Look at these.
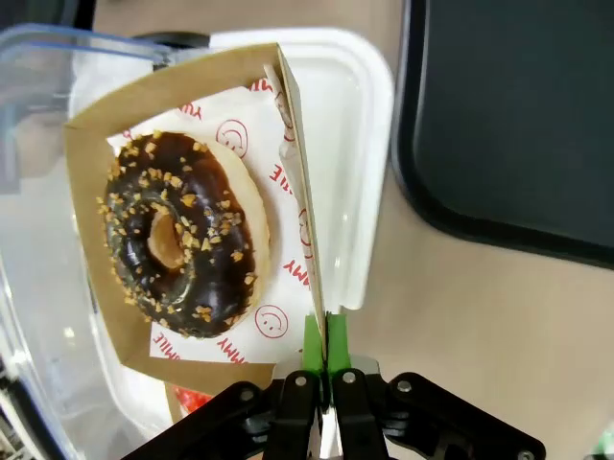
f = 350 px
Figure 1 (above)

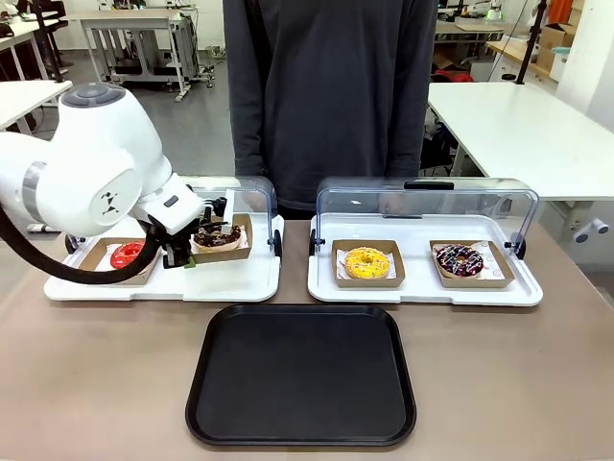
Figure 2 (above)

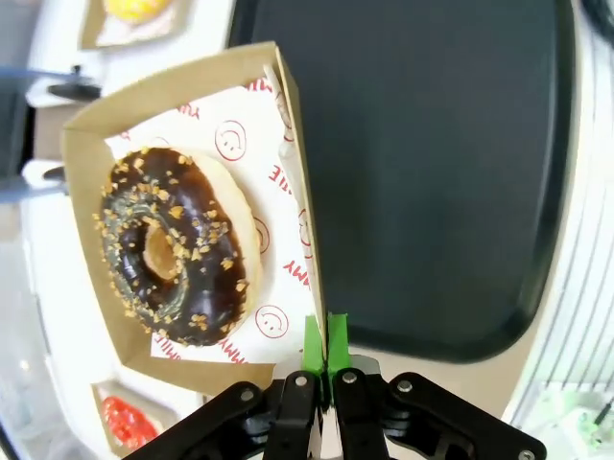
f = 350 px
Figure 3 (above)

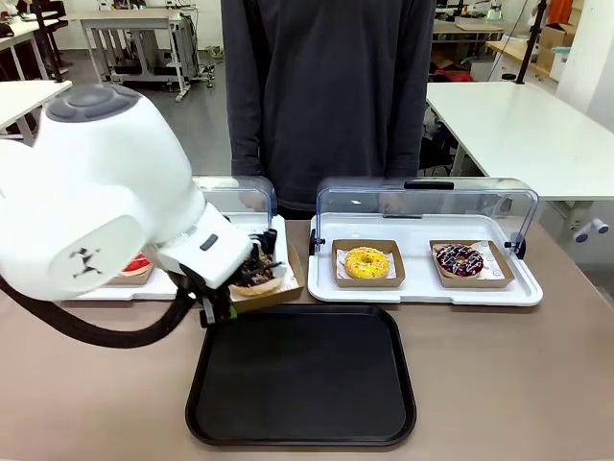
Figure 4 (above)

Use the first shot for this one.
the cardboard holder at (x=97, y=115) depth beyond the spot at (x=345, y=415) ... 5.3 centimetres
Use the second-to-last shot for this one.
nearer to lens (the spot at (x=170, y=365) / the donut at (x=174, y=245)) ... the donut at (x=174, y=245)
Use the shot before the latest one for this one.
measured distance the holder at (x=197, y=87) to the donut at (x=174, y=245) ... 6.5 centimetres
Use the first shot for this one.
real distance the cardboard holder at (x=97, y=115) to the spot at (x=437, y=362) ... 28.3 centimetres
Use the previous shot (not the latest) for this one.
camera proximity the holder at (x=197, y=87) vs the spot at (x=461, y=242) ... the holder at (x=197, y=87)
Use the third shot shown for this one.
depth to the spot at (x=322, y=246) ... 27.2 centimetres
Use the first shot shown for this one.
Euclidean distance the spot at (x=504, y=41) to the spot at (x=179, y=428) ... 25.9 centimetres
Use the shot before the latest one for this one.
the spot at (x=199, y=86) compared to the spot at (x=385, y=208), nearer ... the spot at (x=199, y=86)
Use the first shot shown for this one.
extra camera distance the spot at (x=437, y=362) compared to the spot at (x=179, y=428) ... 17.2 centimetres
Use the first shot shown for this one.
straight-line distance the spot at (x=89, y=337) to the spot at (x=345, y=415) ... 40.4 centimetres
